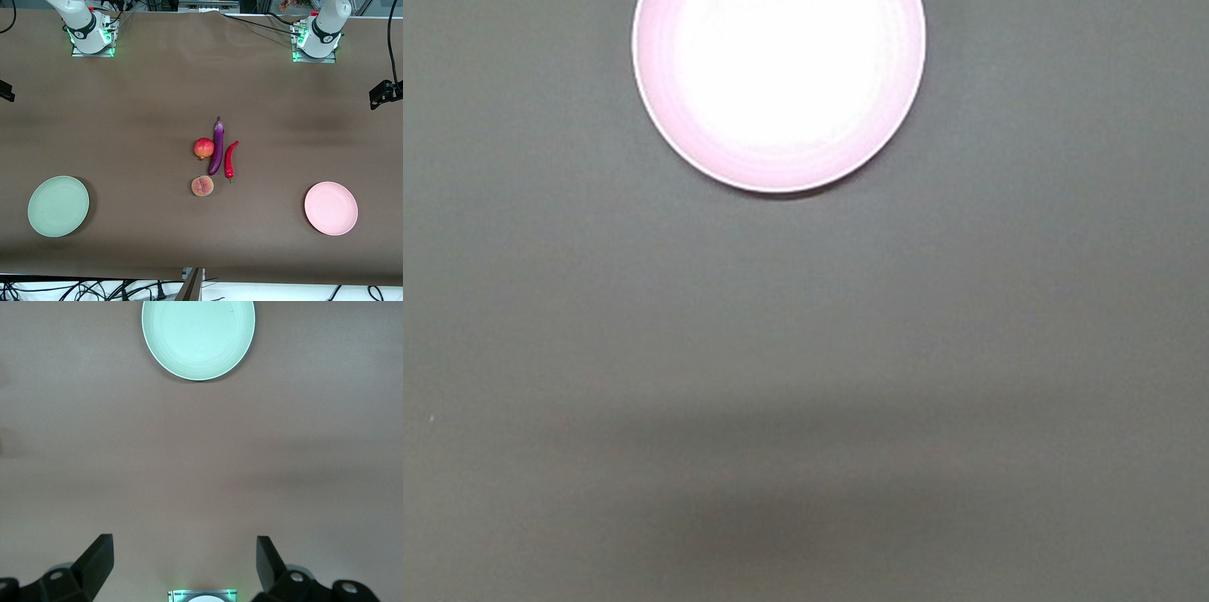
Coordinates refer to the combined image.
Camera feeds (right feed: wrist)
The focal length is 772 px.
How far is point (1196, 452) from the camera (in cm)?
55.3
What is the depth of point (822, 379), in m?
0.56
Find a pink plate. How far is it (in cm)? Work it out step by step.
Location: (778, 42)
Opposite edges: (632, 41), (925, 41)
Size in pixels = 925 - 632 = 293 px
Real size ~ 19.8 cm
Distance from the camera = focal length * real size / size in pixels = 772 * 19.8 / 293 = 52.2 cm
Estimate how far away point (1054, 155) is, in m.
0.53
